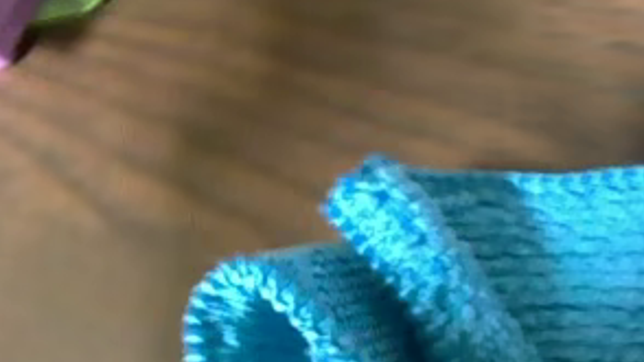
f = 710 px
Point [452, 189] is how far from the camera?

~14.4 cm

What's the camera depth reading for point [491, 141]?

~16.9 cm

Say the depth of point [423, 308].

~10.7 cm

Check whether the distance from the camera to point [537, 277] exceeds 30 cm. (Y/N)

N

